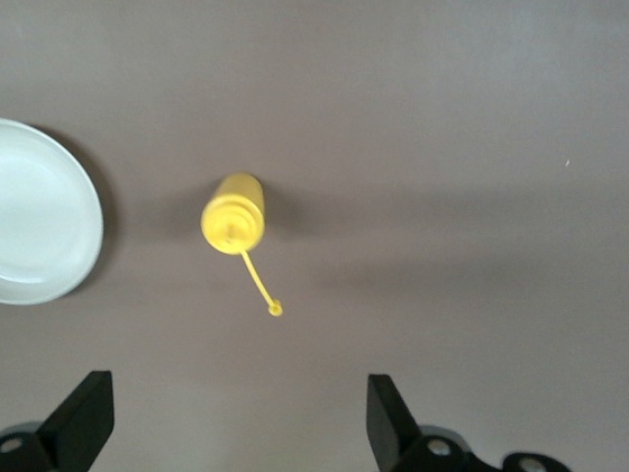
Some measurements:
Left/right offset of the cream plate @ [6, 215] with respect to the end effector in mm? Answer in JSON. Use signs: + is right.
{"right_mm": -275}
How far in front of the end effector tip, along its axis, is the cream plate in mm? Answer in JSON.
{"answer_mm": 312}
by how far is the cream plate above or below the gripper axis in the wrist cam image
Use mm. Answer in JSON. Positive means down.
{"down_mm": -35}
